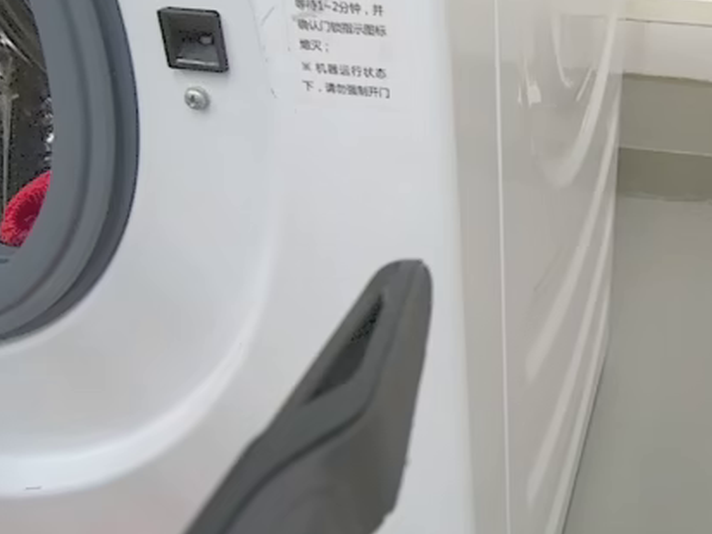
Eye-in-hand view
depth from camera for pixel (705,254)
1.002 m
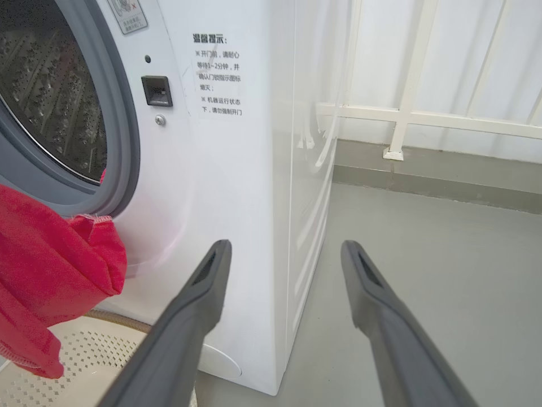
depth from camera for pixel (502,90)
0.962 m
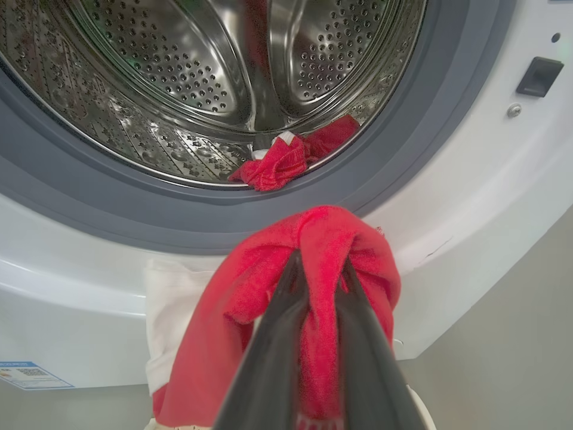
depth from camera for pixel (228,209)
0.274 m
